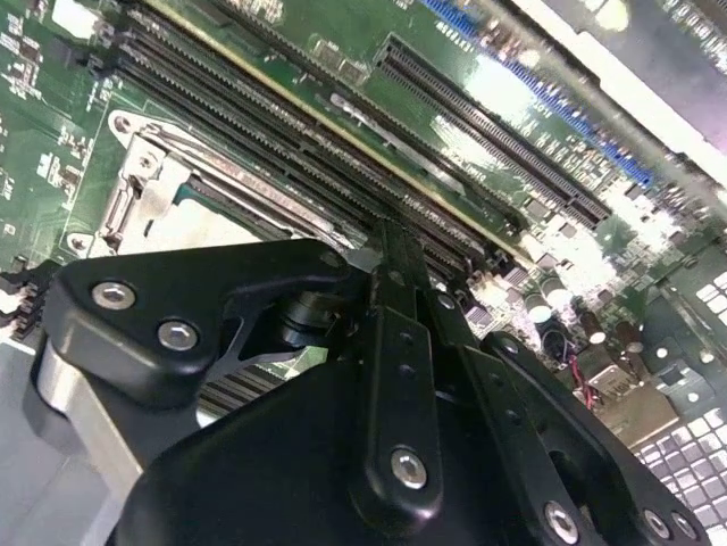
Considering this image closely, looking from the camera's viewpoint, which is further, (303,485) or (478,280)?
(478,280)

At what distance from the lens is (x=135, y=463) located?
2.40 inches

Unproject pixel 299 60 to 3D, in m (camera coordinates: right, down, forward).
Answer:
(-0.019, -0.063, 0.135)

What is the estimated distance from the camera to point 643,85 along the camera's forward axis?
0.069 meters

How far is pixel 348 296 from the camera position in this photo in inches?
4.48

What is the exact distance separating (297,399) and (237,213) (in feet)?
0.332

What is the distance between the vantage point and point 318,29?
132 millimetres

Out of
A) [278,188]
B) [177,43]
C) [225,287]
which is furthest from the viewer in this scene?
[278,188]

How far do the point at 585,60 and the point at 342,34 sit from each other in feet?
0.277

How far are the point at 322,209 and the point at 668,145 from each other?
10.9 cm

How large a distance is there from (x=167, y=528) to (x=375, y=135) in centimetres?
12.3

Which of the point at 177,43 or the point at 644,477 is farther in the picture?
the point at 177,43

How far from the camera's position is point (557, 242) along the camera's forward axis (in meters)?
0.164

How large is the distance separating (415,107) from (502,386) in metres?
0.091

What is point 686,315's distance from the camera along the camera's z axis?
154 mm

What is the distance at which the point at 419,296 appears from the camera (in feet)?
0.405

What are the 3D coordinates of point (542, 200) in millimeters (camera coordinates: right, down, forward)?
(63, -24, 155)

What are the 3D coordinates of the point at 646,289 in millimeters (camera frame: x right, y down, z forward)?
(111, 7, 173)

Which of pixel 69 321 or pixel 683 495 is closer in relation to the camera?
pixel 69 321

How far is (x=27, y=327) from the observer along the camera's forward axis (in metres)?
0.191

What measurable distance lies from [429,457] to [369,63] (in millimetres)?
114

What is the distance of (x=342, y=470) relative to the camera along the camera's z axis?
0.066m

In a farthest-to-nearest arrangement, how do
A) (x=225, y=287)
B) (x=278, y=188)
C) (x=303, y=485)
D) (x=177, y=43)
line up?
(x=278, y=188) → (x=177, y=43) → (x=225, y=287) → (x=303, y=485)
